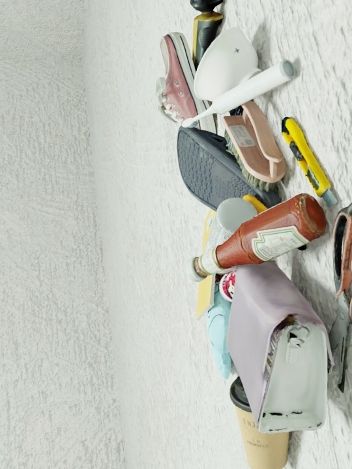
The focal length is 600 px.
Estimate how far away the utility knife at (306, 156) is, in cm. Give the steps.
Edges: (283, 118), (333, 205)
Real size parallel to the image plane ≈ 12.7 cm
Size in pixels = sqrt((333 - 283)^2 + (205 - 118)^2) = 100 px
Distance = focal length * real size / size in pixels = 600 * 12.7 / 100 = 76.2 cm
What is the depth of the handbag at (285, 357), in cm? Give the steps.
Edges: (265, 262), (292, 431)
Real size parallel to the image plane ≈ 21.5 cm
Size in pixels = sqrt((292 - 265)^2 + (431 - 262)^2) = 171 px
Distance = focal length * real size / size in pixels = 600 * 21.5 / 171 = 75.4 cm
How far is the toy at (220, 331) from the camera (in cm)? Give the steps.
Edges: (218, 283), (221, 375)
Real size parallel to the image plane ≈ 16.7 cm
Size in pixels = sqrt((221 - 218)^2 + (375 - 283)^2) = 92 px
Distance = focal length * real size / size in pixels = 600 * 16.7 / 92 = 108.9 cm
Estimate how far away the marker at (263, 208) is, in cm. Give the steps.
Edges: (247, 194), (304, 250)
Real size parallel to the image plane ≈ 10.9 cm
Size in pixels = sqrt((304 - 247)^2 + (250 - 194)^2) = 80 px
Distance = focal length * real size / size in pixels = 600 * 10.9 / 80 = 81.8 cm
